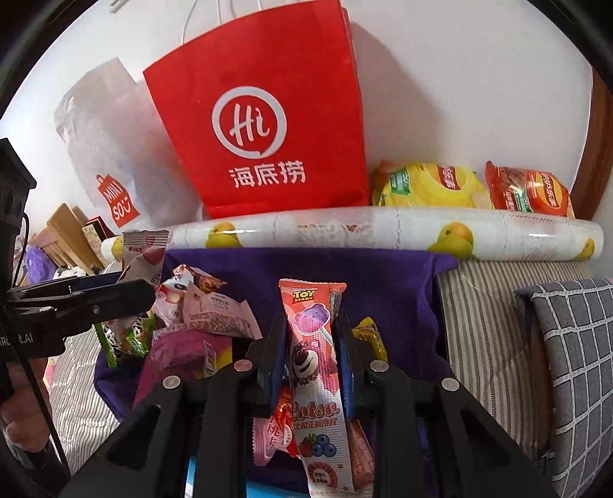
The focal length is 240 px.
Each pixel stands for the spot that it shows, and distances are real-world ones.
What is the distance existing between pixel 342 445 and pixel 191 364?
0.123 metres

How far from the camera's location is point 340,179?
24.1cm

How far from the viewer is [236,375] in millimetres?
71

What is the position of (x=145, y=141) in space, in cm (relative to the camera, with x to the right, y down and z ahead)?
(-23.1, -16.5, 23.4)

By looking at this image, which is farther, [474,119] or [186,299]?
[474,119]

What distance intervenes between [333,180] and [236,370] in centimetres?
21.7

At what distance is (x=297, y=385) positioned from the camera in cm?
9.1

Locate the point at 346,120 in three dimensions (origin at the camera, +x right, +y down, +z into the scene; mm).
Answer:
(33, -131, 191)

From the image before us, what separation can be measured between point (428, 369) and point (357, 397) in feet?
0.350

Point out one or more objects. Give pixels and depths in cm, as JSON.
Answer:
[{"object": "slim lollipop packet", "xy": [312, 344], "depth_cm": 9.8}, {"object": "patterned roll", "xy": [383, 229], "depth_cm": 21.5}, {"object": "purple cloth", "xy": [383, 276], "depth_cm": 21.3}]

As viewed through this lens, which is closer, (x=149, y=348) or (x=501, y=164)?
(x=149, y=348)

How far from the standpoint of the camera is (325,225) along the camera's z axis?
0.226 m

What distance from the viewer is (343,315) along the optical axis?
0.371 ft

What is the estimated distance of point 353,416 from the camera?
6.7 cm

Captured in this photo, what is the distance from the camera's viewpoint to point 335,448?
74 millimetres

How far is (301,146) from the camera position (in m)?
0.219

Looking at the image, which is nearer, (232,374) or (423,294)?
(232,374)

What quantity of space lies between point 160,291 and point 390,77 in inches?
14.76
